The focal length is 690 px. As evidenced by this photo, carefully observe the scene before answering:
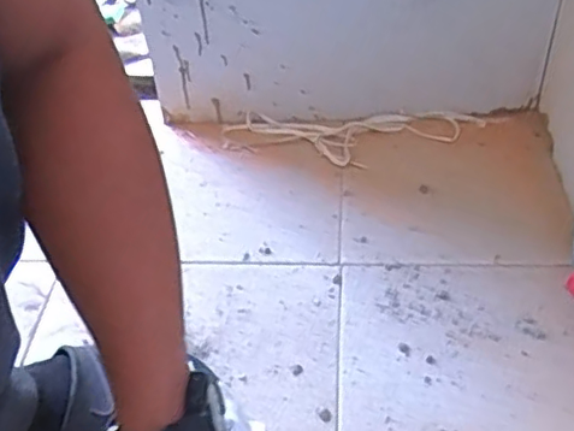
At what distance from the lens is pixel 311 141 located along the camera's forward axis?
0.899m

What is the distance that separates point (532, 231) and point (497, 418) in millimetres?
239

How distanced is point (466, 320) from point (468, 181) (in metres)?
0.220

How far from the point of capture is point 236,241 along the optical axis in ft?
2.548

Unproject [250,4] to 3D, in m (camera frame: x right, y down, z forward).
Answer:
(-0.042, -0.255, 0.831)

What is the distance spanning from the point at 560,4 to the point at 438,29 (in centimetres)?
15.4

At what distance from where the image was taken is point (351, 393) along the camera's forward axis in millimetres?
628

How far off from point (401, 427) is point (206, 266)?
0.274 metres

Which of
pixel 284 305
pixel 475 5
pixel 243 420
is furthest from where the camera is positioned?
pixel 475 5

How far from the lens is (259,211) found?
807 mm

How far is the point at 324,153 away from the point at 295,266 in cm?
19.8

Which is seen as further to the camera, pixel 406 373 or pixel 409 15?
pixel 409 15

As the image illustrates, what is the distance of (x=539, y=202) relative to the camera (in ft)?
2.612

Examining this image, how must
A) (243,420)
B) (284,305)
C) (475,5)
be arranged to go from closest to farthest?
(243,420)
(284,305)
(475,5)

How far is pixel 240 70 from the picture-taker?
895mm

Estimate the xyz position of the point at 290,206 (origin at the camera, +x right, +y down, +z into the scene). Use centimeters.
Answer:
(0.6, -1.1, 81.3)

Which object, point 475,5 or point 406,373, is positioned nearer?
point 406,373

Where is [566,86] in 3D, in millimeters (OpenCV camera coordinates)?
(359, -166, 868)

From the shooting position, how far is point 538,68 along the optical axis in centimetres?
88.4

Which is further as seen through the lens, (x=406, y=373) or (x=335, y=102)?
(x=335, y=102)

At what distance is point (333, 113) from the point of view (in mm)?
930

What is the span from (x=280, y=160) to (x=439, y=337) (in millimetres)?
326

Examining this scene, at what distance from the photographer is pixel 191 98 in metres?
0.923
